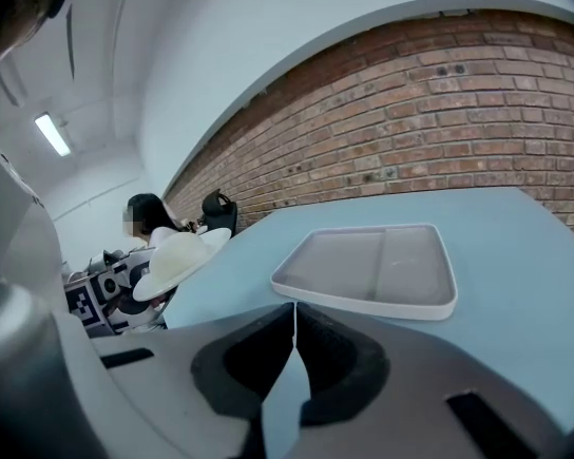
Input: Depth to the dish at column 176, row 259, please.
Output: about 0.169 m
Input: Where along the depth axis is the tray at column 371, row 270, counting from the camera?
Output: about 0.255 m
Input: Tell me how far into the scene the spot at column 416, row 202 sits, measured from the camera.
Output: about 0.447 m
Input: Find out if the spot at column 263, row 114 is farther than 0.6 m from the camera
Write 1 for yes and 0 for no.
Output: 1
Input: Please estimate how far the spot at column 233, row 295 lies from the spot at column 263, row 114.
Output: about 0.912 m
